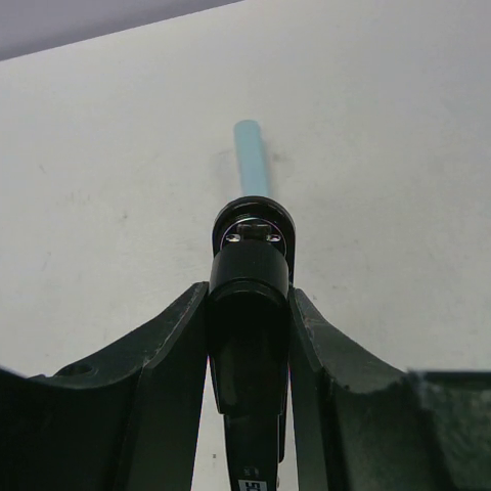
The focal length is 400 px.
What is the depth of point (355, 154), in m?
0.469
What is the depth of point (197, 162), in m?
0.482
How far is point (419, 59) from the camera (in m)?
0.504
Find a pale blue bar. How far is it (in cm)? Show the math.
Location: (251, 155)
Endpoints: (237, 161), (265, 157)
Apparent size = sqrt((265 - 237)**2 + (161 - 157)**2) = 28 px
Real size ~ 3.0 cm
Depth = focal length * real size / apparent size = 400 * 3.0 / 28 = 42.9 cm
